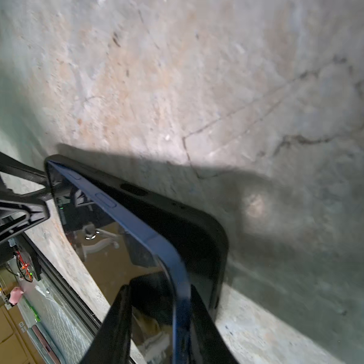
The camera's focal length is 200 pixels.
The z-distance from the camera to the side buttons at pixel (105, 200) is 9.7 cm.
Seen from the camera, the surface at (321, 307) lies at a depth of 8.1 cm.
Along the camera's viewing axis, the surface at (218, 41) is 6.8 cm out.
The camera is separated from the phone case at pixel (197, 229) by 8.8 cm.
